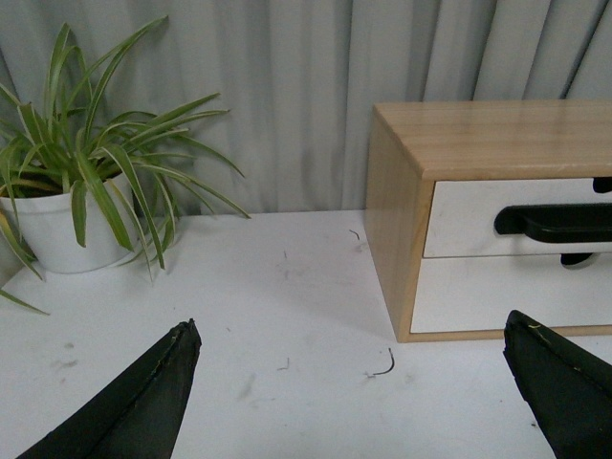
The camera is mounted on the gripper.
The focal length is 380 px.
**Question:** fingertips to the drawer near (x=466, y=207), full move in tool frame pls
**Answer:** Right by 0.131 m, then down by 0.077 m, then forward by 0.222 m

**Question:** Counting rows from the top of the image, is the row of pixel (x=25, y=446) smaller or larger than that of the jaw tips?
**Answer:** Larger

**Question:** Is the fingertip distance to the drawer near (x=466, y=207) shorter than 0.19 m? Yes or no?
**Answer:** No

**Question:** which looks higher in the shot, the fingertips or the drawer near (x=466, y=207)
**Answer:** The drawer near (x=466, y=207)

